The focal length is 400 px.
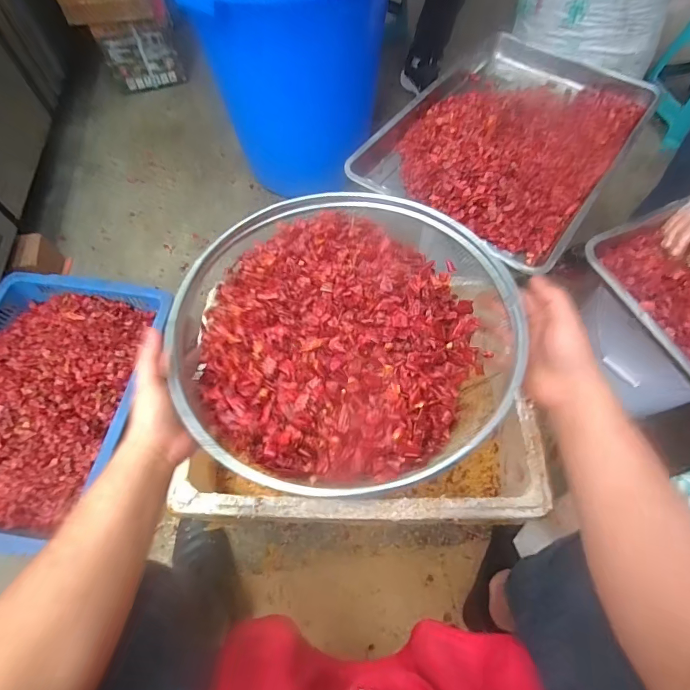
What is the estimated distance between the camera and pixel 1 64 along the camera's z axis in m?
1.069

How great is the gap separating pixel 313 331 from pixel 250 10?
854 millimetres

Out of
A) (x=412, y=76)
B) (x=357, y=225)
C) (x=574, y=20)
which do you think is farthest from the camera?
(x=412, y=76)

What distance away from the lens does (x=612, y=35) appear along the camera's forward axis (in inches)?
46.31

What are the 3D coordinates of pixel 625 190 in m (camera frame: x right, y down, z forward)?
(0.895, -0.493, 1.268)

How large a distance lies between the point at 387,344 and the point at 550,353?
164 mm

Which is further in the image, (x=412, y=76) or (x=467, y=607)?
(x=412, y=76)

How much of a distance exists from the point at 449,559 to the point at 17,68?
68.23 inches

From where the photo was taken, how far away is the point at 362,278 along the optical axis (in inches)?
19.45

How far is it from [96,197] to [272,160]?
0.605 meters

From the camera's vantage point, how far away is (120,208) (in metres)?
1.261

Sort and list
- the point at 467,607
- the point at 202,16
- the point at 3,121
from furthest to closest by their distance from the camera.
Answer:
the point at 3,121
the point at 202,16
the point at 467,607

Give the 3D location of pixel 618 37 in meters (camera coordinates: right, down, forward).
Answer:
(0.808, -0.911, 1.177)

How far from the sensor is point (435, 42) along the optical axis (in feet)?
4.438

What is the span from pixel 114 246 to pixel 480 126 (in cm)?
108.7

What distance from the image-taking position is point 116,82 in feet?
4.856

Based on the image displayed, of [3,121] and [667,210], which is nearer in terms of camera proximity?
[667,210]

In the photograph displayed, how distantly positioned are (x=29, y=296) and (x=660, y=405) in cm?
142.4

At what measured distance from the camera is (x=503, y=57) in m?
0.912

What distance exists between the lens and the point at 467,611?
29.87 inches

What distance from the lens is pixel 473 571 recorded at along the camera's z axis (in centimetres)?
80.0

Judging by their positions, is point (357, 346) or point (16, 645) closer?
point (16, 645)

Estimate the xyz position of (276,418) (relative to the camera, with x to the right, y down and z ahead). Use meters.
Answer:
(-0.072, 0.077, 0.415)
